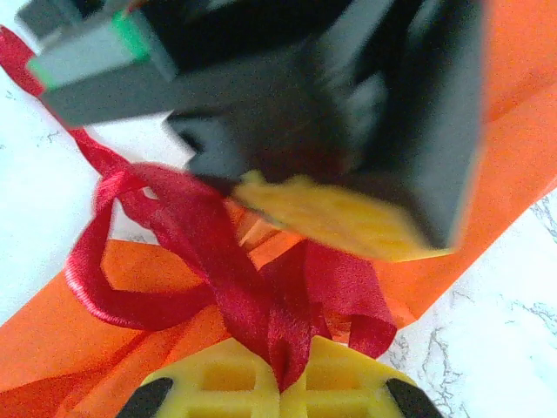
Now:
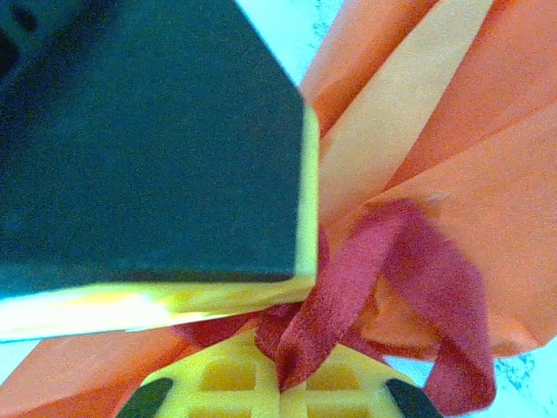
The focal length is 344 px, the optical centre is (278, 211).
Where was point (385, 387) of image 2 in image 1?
on the gripper
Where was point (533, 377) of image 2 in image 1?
[407, 359]
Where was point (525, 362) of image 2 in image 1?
[402, 348]
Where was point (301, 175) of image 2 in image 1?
moved
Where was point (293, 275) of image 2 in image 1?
moved
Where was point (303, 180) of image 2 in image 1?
moved
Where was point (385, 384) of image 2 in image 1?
on the gripper
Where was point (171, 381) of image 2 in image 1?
on the gripper
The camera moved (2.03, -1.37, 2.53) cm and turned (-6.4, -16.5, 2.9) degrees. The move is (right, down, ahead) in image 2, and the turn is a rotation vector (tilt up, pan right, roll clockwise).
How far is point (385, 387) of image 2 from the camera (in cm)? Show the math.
In image 1: it moves with the camera, so can't triangulate
Estimated depth ≈ 6.1 cm
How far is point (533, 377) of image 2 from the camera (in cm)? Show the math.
In image 1: (407, 359)
Lens distortion: small
Corrected for the turn = (407, 359) rotated by (6.4, 16.5, -2.9) degrees = (536, 326)
Shift in y = 326 - 377 = -51 px
Pixels from centre = 326 - 211 = 115 px
Depth = (focal length × move down - pixels from centre × move ahead) / shift = (344 × (-1.37) - 115 × 2.53) / (-51) = (-471.28 - 290.95) / (-51) = -762.23 / (-51) = 14.9 cm
